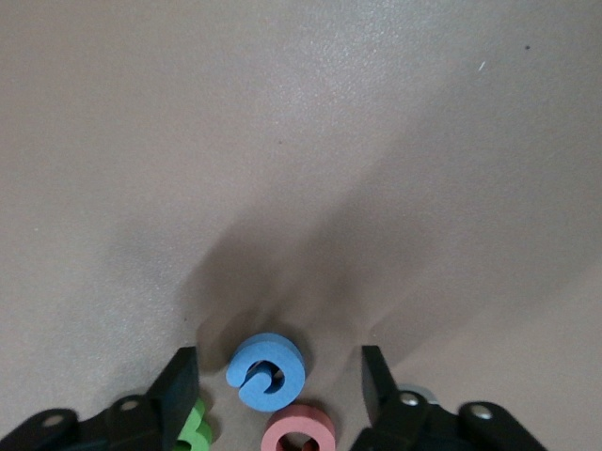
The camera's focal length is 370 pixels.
**Do you know how wide the round blue letter near column 267, row 371 is? In cm, please.**
About 3.3 centimeters across.

**Depth reading at the red-pink letter near column 298, row 429? In cm, please.**
15.8 centimeters from the camera.

